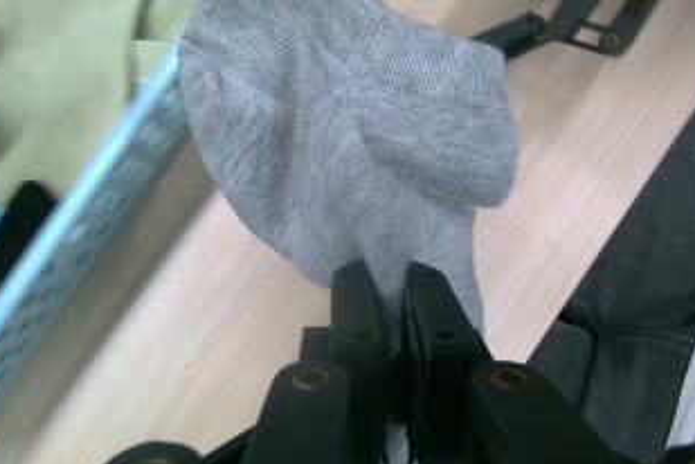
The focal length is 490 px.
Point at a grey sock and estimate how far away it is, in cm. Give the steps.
Pixel: (356, 129)
Edge pixels: (189, 112), (510, 182)
Apparent span = √((510 − 189)² + (182 − 112)²) = 329 px
Actual span ≈ 7.0 cm
Depth = focal length × actual span / apparent span = 490 × 7.0 / 329 = 10.4 cm
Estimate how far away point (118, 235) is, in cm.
22.8
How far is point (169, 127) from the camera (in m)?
0.199
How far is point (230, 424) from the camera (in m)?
0.245
